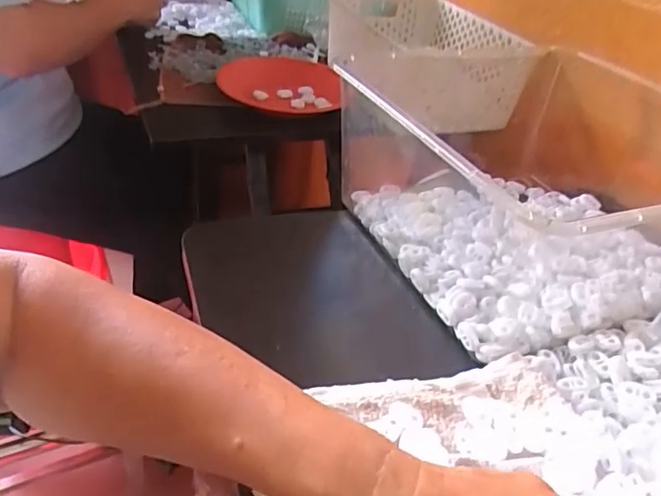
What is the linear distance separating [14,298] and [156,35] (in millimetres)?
776

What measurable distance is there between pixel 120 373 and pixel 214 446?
6.2 cm

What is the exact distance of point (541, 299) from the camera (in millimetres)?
447

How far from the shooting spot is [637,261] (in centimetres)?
51.6

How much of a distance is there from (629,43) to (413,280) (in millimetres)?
394

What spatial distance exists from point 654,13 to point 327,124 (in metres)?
0.367

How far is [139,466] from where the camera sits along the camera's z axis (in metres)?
1.022

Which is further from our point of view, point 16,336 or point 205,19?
point 205,19

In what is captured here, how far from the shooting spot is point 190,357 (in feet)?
0.879

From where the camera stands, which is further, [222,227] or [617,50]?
[617,50]

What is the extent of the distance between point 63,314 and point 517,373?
0.293 m

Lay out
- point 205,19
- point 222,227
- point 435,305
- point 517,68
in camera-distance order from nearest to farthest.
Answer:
1. point 435,305
2. point 222,227
3. point 517,68
4. point 205,19

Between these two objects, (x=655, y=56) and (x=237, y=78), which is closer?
(x=655, y=56)

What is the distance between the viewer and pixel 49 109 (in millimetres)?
862

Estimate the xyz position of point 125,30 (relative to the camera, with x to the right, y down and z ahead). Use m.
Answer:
(-0.345, -0.366, 0.914)

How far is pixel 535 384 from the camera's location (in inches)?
15.03

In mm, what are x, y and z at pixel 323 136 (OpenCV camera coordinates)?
(-9, -143, 711)

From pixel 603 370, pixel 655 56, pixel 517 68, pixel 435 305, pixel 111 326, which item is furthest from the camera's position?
pixel 517 68

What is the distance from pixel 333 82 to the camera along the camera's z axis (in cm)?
78.0

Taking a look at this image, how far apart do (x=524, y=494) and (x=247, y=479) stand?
4.78 inches

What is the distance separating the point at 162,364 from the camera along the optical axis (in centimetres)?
26.5

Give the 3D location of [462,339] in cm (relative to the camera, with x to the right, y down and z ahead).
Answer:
(9.9, 6.9, 42.6)

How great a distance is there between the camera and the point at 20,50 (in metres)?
0.626
